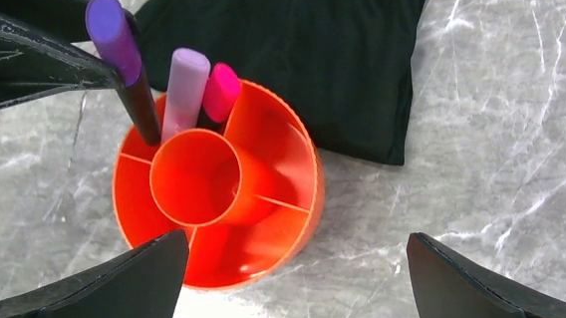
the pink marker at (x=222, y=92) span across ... 2.2 cm
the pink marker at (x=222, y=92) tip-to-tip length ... 3.7 cm
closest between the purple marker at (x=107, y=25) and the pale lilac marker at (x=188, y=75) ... the purple marker
